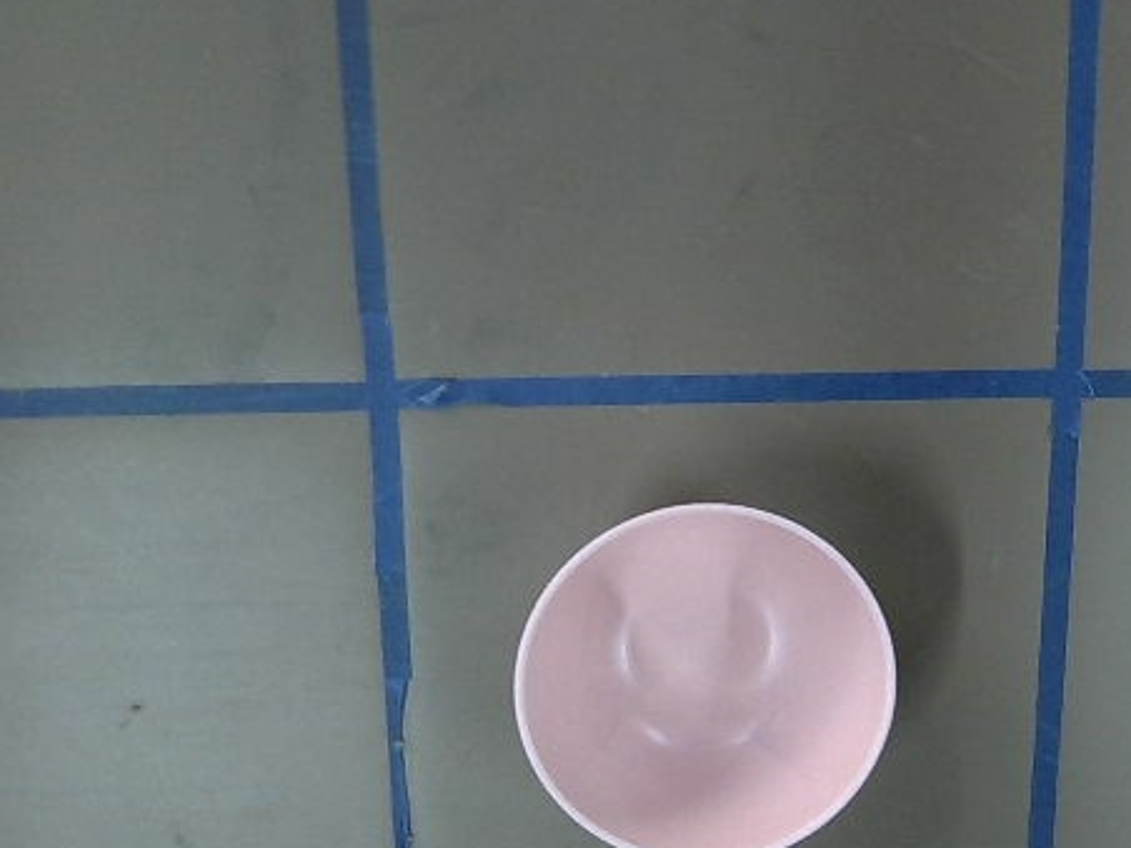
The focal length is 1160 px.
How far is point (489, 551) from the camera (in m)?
0.40
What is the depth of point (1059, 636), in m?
0.42
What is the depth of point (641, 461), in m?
0.40
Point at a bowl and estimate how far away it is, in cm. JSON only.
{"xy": [706, 676], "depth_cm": 41.6}
